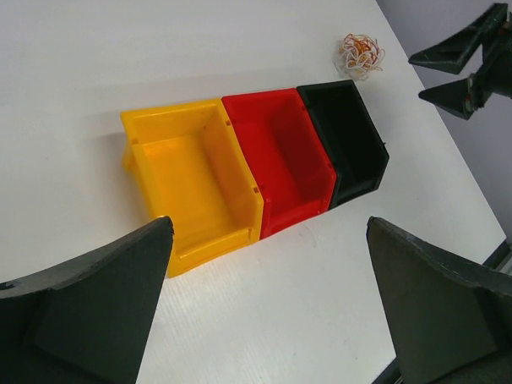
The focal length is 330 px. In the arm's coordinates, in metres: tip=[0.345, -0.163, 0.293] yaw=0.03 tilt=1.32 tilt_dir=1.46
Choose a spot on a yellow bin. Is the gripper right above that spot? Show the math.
Yellow bin: at (187, 161)
Going straight down, the gripper lands at: (155, 284)
Offset right in the picture ≈ 0.019 m
Offset up in the picture ≈ 0.156 m
Picture right, in the arm's axes = (cos(yaw), sin(yaw)) = (cos(0.03), sin(0.03)) = (1.000, 0.030)
Picture up, in the arm's axes = (-sin(yaw), cos(yaw)) = (-0.030, 1.000)
Move = offset right × picture right + offset up × picture up = 0.019 × (1.000, 0.030) + 0.156 × (-0.030, 1.000) = (0.014, 0.157) m
Target = tip + move = (0.345, -0.163) + (0.014, 0.157) = (0.359, -0.006) m
Distance to move = √(0.014² + 0.157²) = 0.158 m
Lined up (within 0.02 m)? 0.158 ≥ 0.02, so no
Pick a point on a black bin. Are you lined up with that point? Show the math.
Black bin: at (350, 138)
Going straight down, the gripper lands at: (155, 284)
Offset right in the picture ≈ 0.276 m
Offset up in the picture ≈ 0.247 m
Picture right, in the arm's axes = (cos(yaw), sin(yaw)) = (cos(0.03), sin(0.03)) = (1.000, 0.030)
Picture up, in the arm's axes = (-sin(yaw), cos(yaw)) = (-0.030, 1.000)
Move = offset right × picture right + offset up × picture up = 0.276 × (1.000, 0.030) + 0.247 × (-0.030, 1.000) = (0.269, 0.255) m
Target = tip + move = (0.345, -0.163) + (0.269, 0.255) = (0.614, 0.092) m
Distance to move = √(0.269² + 0.255²) = 0.371 m
Lined up (within 0.02 m)? 0.371 ≥ 0.02, so no
